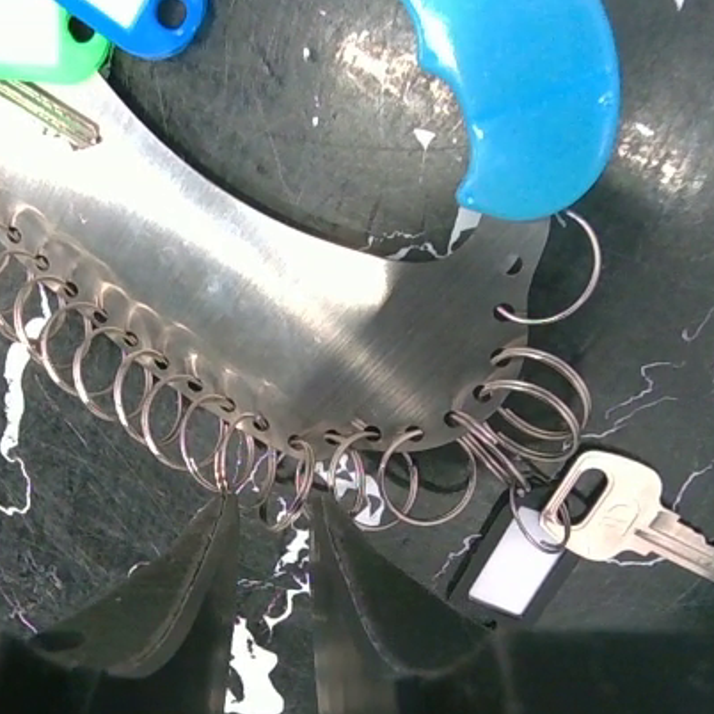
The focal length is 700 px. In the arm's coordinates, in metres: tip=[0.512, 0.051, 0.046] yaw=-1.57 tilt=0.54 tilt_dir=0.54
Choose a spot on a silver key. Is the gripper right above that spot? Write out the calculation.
Silver key: at (627, 519)
Where the gripper would land: (300, 466)
Offset right in the picture: about 0.074 m
Offset up in the picture: about -0.003 m
Picture right, in the arm's axes = (cos(yaw), sin(yaw)) = (cos(-1.57), sin(-1.57)) = (0.001, -1.000)
Picture up, in the arm's axes = (-sin(yaw), cos(yaw)) = (1.000, 0.001)
Move = offset right * picture right + offset up * picture up = 0.074 * (0.001, -1.000) + (-0.003) * (1.000, 0.001) = (-0.003, -0.074) m
Target = tip + move = (0.512, 0.051) + (-0.003, -0.074) = (0.509, -0.023) m
Length of the move = sqrt((-0.003)^2 + (-0.074)^2) = 0.074 m
Lined up (within 0.02 m)? 0.074 >= 0.02, so no
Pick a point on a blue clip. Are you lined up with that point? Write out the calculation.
Blue clip: at (524, 55)
Where the gripper would land: (300, 466)
Offset right in the picture: about 0.040 m
Offset up in the picture: about 0.088 m
Picture right, in the arm's axes = (cos(yaw), sin(yaw)) = (cos(-1.57), sin(-1.57)) = (0.001, -1.000)
Picture up, in the arm's axes = (-sin(yaw), cos(yaw)) = (1.000, 0.001)
Move = offset right * picture right + offset up * picture up = 0.040 * (0.001, -1.000) + 0.088 * (1.000, 0.001) = (0.088, -0.040) m
Target = tip + move = (0.512, 0.051) + (0.088, -0.040) = (0.600, 0.011) m
Length of the move = sqrt(0.088^2 + (-0.040)^2) = 0.097 m
Lined up (within 0.02 m)? 0.097 >= 0.02, so no
